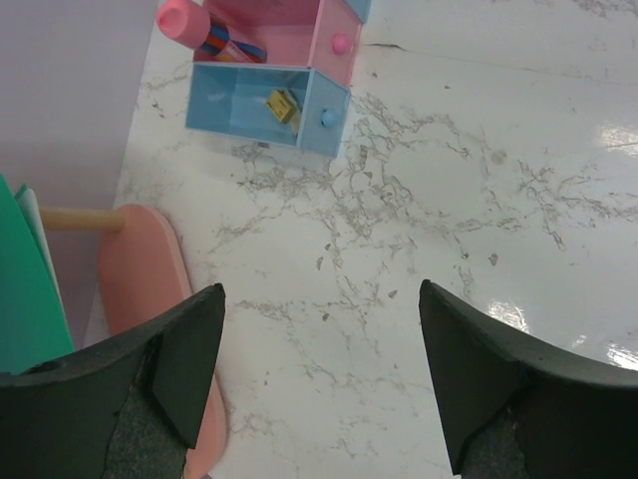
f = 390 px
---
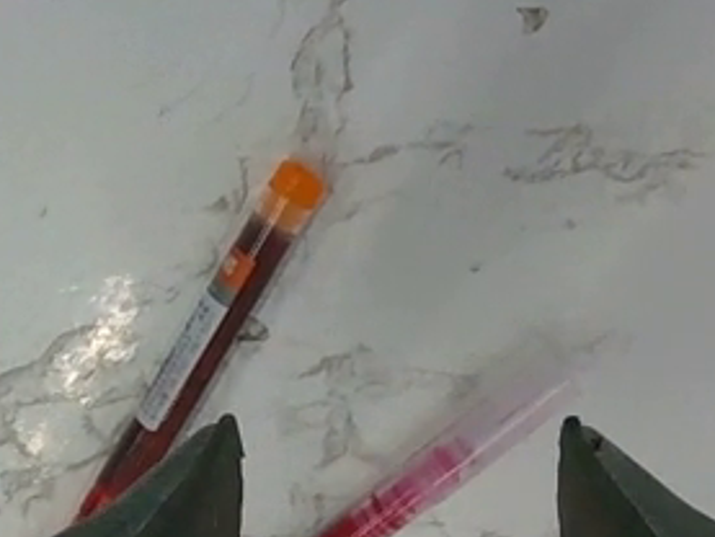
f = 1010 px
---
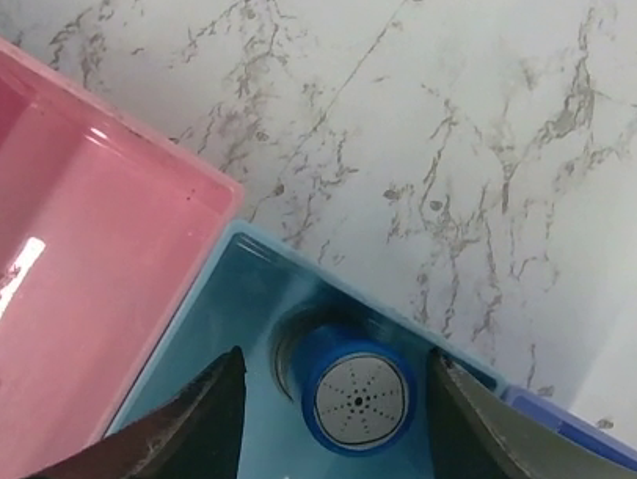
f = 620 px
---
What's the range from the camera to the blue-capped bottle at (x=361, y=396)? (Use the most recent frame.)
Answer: Around 137 millimetres.
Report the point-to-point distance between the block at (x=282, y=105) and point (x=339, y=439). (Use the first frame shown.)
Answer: Around 380 millimetres.
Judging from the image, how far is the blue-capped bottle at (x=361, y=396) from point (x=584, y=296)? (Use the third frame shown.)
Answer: Around 124 millimetres.
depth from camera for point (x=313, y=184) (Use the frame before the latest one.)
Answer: Around 187 millimetres.
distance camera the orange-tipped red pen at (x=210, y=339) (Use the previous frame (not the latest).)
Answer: Around 191 millimetres.
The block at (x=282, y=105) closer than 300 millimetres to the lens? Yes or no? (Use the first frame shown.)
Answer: No.
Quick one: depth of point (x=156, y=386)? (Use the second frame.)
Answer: Around 196 millimetres.
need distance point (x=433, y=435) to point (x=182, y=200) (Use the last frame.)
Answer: Around 109 millimetres.
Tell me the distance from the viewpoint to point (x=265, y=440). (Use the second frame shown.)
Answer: Around 211 millimetres.
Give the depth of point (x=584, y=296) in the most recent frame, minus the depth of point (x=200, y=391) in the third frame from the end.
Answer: 103 millimetres.
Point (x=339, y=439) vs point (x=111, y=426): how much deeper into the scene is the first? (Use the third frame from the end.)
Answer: Around 368 millimetres.
